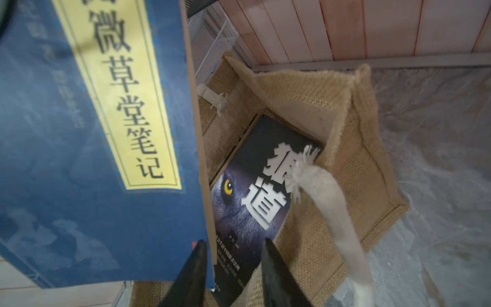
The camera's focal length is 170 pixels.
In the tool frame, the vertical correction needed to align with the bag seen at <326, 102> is 0.067 m up.
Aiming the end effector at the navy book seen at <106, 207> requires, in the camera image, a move up.
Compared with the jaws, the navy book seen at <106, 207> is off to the left.
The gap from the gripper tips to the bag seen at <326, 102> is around 0.093 m.
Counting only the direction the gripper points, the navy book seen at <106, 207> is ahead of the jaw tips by 0.014 m.
